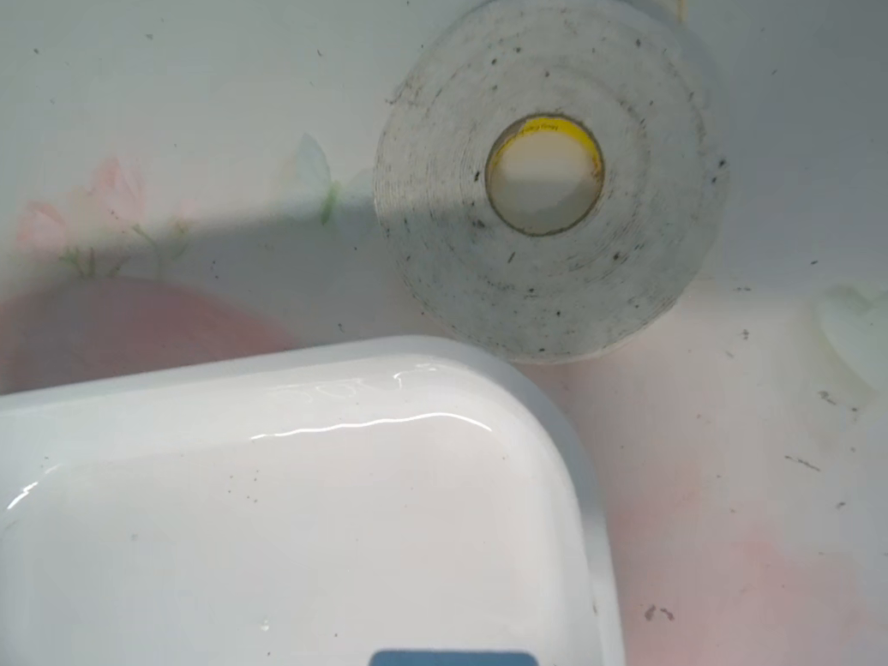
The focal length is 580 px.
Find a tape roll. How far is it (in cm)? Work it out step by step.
Pixel: (556, 57)
Edges: (376, 211), (712, 139)
Span in pixels = √((712 − 376)² + (211 − 139)²) = 344 px
Actual span ≈ 12.4 cm
Distance from the camera = focal length × actual span ÷ span in pixels = 580 × 12.4 ÷ 344 = 20.9 cm
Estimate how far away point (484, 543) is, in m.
0.21
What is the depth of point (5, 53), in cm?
25.7
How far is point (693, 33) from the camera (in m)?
0.21
